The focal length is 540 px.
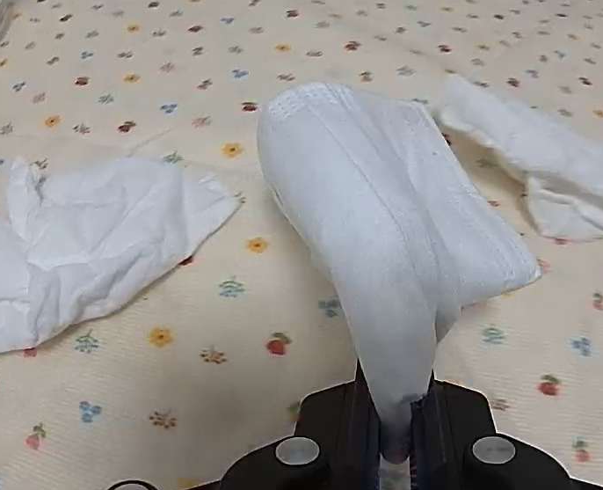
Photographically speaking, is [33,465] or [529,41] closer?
[33,465]

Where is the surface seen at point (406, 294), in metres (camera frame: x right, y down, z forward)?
(0.019, 0.009, 0.097)

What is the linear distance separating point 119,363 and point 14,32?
0.238 metres

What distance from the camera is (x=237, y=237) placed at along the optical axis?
192 millimetres

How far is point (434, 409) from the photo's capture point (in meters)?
0.091

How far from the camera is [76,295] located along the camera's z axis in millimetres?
156

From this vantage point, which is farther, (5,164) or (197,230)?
(5,164)

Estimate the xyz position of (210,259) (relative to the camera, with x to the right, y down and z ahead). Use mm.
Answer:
(-32, 5, 185)

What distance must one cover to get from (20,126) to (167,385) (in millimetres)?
150

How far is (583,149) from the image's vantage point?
195 mm

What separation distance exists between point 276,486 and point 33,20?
0.321 metres

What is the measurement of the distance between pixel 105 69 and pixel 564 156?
221 mm

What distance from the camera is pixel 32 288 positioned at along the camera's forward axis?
15.2 cm

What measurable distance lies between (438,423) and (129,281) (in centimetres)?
11.3

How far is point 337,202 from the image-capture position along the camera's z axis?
110mm

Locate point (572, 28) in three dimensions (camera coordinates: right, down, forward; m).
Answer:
(0.185, -0.151, 0.320)

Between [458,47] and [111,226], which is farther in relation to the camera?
[458,47]

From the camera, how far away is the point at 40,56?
10.35 inches

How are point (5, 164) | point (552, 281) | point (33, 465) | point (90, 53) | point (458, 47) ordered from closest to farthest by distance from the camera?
point (33, 465), point (552, 281), point (5, 164), point (90, 53), point (458, 47)

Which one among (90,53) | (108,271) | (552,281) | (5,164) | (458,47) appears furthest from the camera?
(458,47)

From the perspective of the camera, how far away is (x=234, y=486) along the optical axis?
0.074m

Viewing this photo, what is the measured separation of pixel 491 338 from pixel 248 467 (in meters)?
0.115

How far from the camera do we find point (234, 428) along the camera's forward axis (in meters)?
0.148
